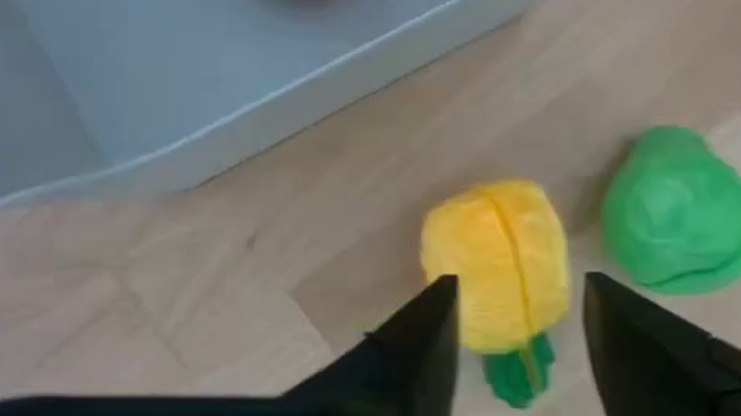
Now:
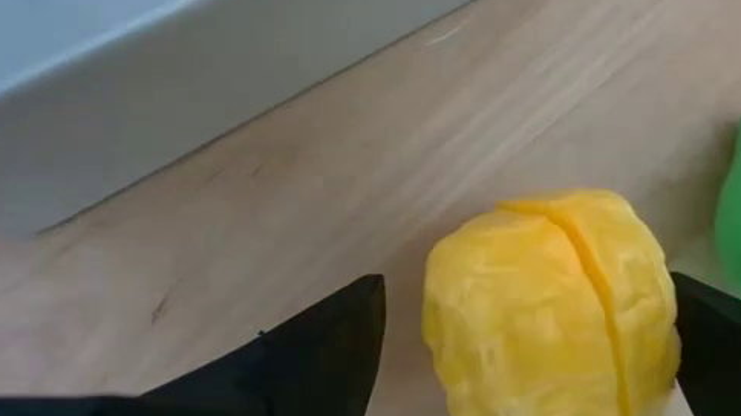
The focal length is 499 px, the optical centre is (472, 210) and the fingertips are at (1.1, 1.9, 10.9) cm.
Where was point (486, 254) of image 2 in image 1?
[454, 218]
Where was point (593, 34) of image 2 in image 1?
[538, 74]
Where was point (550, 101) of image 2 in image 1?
[504, 118]
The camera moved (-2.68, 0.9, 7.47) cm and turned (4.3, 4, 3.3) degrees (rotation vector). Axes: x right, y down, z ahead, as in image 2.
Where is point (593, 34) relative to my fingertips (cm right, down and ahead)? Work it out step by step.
Match in image 1: (538, 74)
Lens distortion: small
Without the rotation = (538, 74) rotated by (-4.3, -4, -3.3) degrees = (495, 112)
Parallax in x = 495 − 593 = -98 px
Pixels from centre = 495 − 472 = 23 px
Depth = (focal length × move right − pixels from centre × move ahead) / parallax = (499 × (-2.68) − 23 × 7.47) / (-98) = (-1337.32 − 171.81) / (-98) = -1509.13 / (-98) = 15.4 cm
Right of the camera = (x − centre x) × depth / focal length = (593 − 472) × 15.4 / 499 = 3.7 cm
Down from the camera = (y − centre y) × depth / focal length = (34 − 210) × 15.4 / 499 = -5.4 cm
Offset = (right, down, depth) − fingertips = (3.7, -5.4, 15.4) − (1.1, 1.9, 10.9) = (2.6, -7.3, 4.5) cm
Between the fingers? no
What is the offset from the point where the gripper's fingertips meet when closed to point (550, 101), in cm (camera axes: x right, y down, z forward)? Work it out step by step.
Match in image 1: (504, 118)
Lens distortion: small
Without the rotation = (504, 118) rotated by (-4.3, -4, -3.3) degrees = (465, 156)
Parallax in x = 465 − 550 = -85 px
Pixels from centre = 465 − 472 = -7 px
Depth = (focal length × move right − pixels from centre × move ahead) / parallax = (499 × (-2.68) − (-7) × 7.47) / (-85) = (-1337.32 − (-52.29)) / (-85) = -1285.03 / (-85) = 15.1 cm
Right of the camera = (x − centre x) × depth / focal length = (550 − 472) × 15.1 / 499 = 2.4 cm
Down from the camera = (y − centre y) × depth / focal length = (101 − 210) × 15.1 / 499 = -3.3 cm
Offset = (right, down, depth) − fingertips = (2.4, -3.3, 15.1) − (1.1, 1.9, 10.9) = (1.3, -5.2, 4.2) cm
Between the fingers? no
